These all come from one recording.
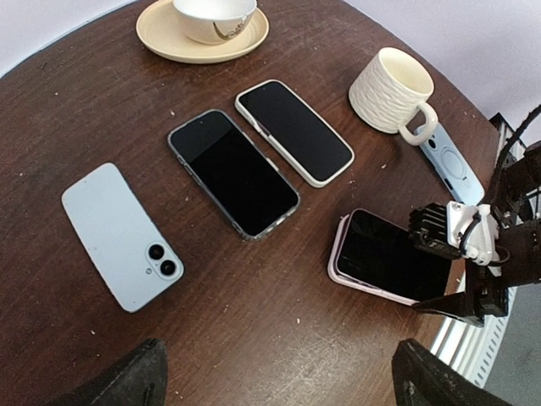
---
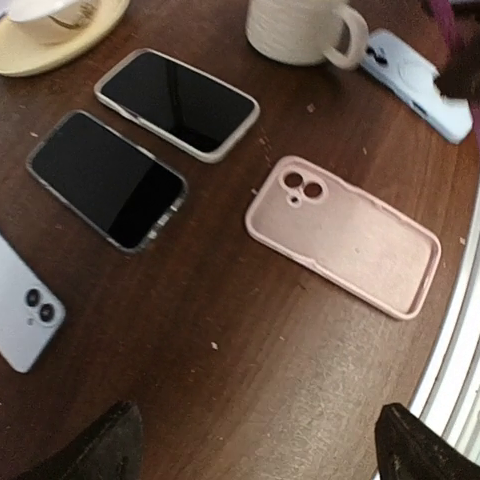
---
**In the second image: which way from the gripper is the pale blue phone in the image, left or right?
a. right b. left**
a.

